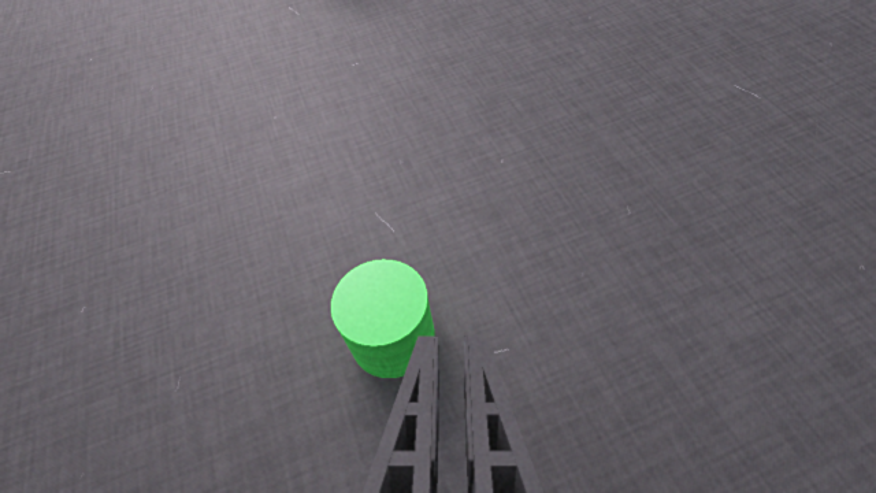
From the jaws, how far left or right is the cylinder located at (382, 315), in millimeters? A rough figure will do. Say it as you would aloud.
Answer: Left by twenty millimetres
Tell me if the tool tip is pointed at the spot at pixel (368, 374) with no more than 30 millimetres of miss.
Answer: No
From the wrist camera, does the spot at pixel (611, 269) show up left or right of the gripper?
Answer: Right
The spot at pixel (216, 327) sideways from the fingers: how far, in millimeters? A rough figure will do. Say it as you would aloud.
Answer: Left by eighty-two millimetres
